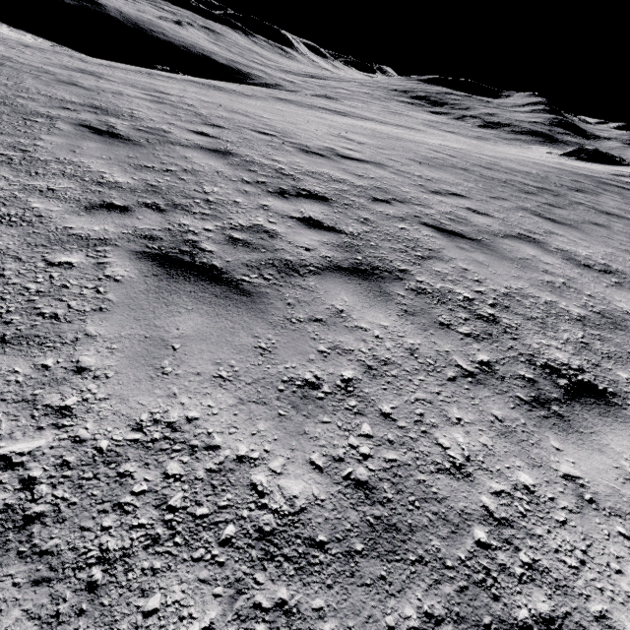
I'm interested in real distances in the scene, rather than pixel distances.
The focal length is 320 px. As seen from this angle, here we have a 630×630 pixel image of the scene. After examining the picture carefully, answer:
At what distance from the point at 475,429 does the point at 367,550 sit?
3.67 ft

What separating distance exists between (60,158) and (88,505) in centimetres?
441

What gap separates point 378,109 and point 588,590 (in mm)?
81590

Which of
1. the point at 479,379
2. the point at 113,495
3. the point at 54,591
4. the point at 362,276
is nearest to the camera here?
the point at 54,591

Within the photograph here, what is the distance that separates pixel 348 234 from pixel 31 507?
3751 millimetres

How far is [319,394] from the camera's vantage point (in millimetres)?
2051

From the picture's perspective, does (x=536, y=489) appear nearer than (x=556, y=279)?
Yes

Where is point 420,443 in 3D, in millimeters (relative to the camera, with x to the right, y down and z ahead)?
(650, 789, 1936)

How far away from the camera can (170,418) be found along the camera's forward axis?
171 cm

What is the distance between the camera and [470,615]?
4.39 feet

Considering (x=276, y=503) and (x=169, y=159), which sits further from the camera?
(x=169, y=159)

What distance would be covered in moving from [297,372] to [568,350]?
280 centimetres

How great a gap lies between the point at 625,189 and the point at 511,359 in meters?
19.5

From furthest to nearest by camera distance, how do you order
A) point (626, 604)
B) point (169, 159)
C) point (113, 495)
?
point (169, 159) → point (626, 604) → point (113, 495)

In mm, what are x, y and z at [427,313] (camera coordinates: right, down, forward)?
(1106, -14, 3090)

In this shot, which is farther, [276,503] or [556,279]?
[556,279]

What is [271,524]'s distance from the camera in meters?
1.43

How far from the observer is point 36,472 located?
1.39 meters

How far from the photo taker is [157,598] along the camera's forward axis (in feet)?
3.84

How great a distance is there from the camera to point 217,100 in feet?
37.0

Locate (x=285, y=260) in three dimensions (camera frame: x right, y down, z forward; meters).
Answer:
(-0.30, -0.57, 3.27)

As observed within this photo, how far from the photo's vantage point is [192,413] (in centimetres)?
175

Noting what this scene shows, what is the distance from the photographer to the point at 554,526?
172 centimetres
